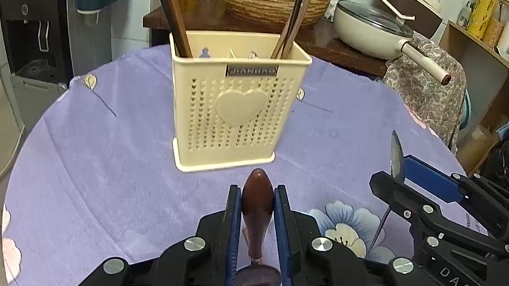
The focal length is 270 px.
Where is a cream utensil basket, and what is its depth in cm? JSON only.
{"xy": [233, 95], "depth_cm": 26.5}
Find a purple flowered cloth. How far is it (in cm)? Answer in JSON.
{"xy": [95, 189], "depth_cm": 26.7}
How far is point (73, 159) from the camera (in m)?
0.288
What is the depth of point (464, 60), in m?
1.086
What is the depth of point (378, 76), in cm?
80.4
